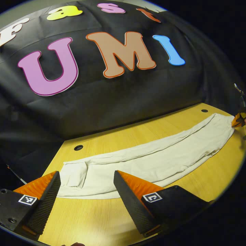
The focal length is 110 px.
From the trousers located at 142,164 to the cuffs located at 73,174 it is nine inches.
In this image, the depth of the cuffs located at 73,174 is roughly twelve inches.
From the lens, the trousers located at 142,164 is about thirteen inches away.
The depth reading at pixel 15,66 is ten inches.
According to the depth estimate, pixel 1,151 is thirteen inches from the camera.
